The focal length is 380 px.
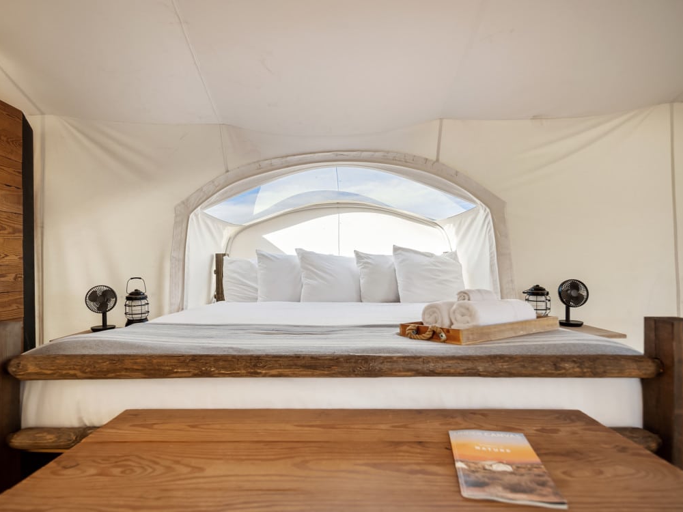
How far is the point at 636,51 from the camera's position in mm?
2150

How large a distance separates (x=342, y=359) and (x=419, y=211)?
2.57 m

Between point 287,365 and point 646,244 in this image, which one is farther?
point 646,244

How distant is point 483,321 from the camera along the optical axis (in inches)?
52.6

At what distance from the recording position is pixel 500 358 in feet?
3.81

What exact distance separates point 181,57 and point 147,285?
4.97ft

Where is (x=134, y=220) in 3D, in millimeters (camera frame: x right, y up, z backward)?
(-1478, 251, -2624)

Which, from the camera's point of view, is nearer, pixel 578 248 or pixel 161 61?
pixel 161 61

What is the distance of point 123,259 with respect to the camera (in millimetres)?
2606

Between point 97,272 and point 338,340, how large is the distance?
82.4 inches

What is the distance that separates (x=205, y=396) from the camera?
3.71ft

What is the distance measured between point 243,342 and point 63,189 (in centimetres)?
215

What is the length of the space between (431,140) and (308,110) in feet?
2.97

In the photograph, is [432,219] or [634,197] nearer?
[634,197]

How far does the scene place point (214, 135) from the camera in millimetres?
2683

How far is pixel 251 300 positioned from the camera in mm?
3044

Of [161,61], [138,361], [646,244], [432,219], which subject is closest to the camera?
[138,361]

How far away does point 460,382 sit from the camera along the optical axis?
1152 millimetres

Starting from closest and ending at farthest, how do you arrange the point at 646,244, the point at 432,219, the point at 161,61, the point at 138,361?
the point at 138,361 < the point at 161,61 < the point at 646,244 < the point at 432,219

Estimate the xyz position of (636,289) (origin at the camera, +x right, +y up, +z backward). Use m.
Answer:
(1.93, -0.22, -2.55)

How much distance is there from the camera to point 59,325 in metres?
2.50

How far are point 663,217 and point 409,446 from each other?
2664mm

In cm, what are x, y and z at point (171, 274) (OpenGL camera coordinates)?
(-122, -13, -264)
